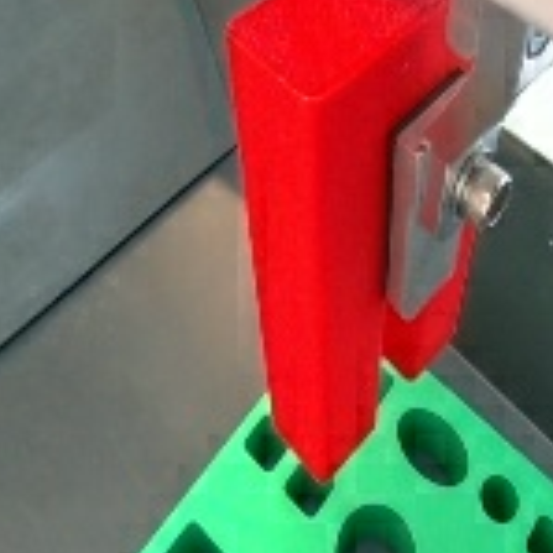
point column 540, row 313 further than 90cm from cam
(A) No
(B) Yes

(A)

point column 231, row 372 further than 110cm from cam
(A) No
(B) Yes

(A)

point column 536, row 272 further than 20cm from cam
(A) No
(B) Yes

(B)

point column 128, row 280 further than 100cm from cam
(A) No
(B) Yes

(A)

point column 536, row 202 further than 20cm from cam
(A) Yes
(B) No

(A)

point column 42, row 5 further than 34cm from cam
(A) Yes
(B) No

(A)

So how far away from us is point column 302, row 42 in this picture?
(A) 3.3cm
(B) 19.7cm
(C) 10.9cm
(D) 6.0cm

(C)

